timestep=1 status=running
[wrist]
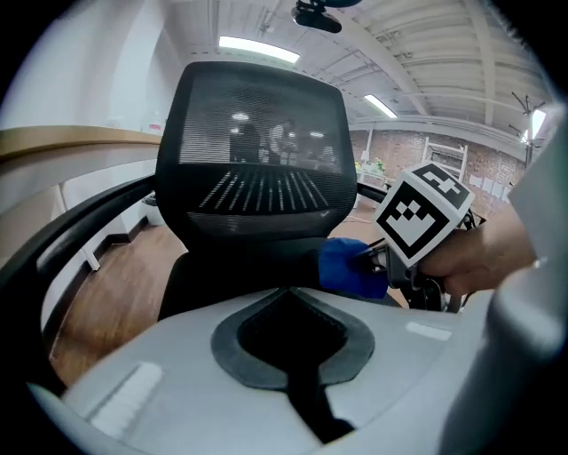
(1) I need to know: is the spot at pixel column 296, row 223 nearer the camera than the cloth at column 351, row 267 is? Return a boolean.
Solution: false
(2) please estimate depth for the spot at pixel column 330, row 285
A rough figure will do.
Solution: approx. 22 centimetres
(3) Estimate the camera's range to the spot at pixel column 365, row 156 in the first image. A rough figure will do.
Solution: approx. 235 centimetres
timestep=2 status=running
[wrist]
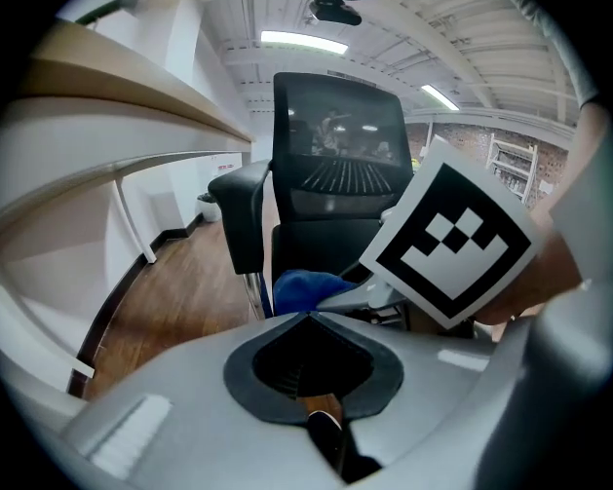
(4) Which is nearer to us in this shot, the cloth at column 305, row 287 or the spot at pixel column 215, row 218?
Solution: the cloth at column 305, row 287
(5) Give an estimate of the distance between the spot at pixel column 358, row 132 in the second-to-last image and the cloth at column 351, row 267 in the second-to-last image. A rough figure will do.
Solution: approx. 581 centimetres
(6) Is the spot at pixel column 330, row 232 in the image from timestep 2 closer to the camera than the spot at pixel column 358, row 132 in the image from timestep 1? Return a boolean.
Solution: true
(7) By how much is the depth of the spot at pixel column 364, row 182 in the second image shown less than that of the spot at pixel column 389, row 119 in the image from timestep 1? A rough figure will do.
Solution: 251 centimetres
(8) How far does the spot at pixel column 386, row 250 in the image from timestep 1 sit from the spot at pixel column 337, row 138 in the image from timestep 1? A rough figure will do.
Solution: approx. 35 centimetres
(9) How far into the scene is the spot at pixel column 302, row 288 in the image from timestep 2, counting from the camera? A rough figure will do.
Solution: approx. 18 centimetres
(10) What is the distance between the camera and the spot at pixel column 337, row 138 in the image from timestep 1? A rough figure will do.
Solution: approx. 33 centimetres
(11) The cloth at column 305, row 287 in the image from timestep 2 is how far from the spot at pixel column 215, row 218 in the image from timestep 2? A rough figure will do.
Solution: approx. 174 centimetres
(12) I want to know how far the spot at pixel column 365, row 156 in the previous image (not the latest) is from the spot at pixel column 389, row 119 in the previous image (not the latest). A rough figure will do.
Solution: approx. 268 centimetres
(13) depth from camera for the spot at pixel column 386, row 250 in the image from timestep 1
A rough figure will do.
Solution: approx. 12 centimetres
